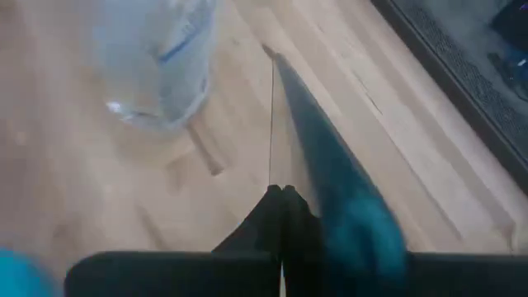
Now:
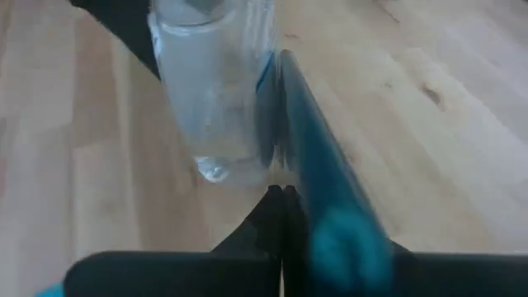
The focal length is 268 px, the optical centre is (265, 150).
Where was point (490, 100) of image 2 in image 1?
[304, 59]
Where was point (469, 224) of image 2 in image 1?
[274, 157]
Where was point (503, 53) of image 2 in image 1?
[319, 20]
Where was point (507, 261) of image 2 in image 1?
on the gripper
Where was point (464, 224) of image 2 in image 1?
[271, 158]
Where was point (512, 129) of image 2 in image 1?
[315, 83]
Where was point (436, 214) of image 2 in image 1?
[251, 152]
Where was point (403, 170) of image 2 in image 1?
[230, 118]
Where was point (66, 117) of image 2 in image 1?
out of view
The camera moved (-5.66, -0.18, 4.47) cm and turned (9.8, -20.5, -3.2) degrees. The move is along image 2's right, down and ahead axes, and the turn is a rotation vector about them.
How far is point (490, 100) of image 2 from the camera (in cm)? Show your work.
In image 1: (304, 59)
Lens distortion: small
With the camera's turn undone = (304, 59) rotated by (-9.8, 20.5, 3.2) degrees = (412, 105)
Parallax in x = 412 - 490 = -78 px
Pixels from centre = 412 - 265 = 147 px
Depth = (focal length · move right - pixels from centre · move ahead) / parallax = (268 · (-5.66) - 147 · 4.47) / (-78) = (-1516.88 - 657.09) / (-78) = -2173.97 / (-78) = 27.9 cm
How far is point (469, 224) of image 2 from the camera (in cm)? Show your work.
In image 1: (274, 157)
Lens distortion: small
With the camera's turn undone = (274, 157) rotated by (-9.8, 20.5, 3.2) degrees = (375, 210)
Parallax in x = 375 - 469 = -94 px
Pixels from centre = 375 - 265 = 110 px
Depth = (focal length · move right - pixels from centre · move ahead) / parallax = (268 · (-5.66) - 110 · 4.47) / (-94) = (-1516.88 - 491.7) / (-94) = -2008.58 / (-94) = 21.4 cm
